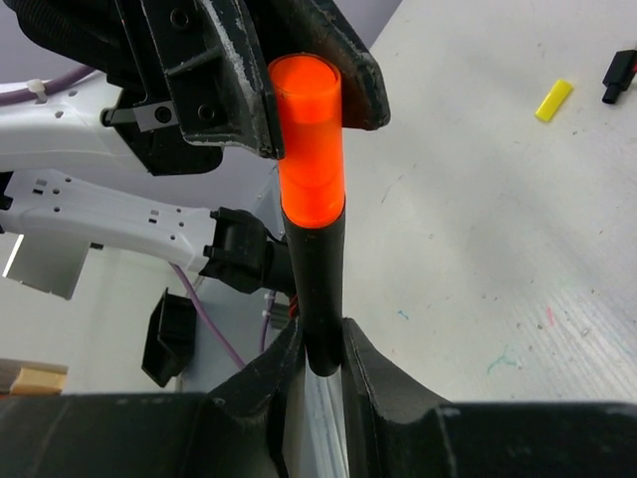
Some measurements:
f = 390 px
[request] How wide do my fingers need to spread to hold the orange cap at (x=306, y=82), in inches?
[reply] 0.5
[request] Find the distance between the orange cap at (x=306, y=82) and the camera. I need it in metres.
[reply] 0.076
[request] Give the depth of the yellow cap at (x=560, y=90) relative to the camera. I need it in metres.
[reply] 0.297
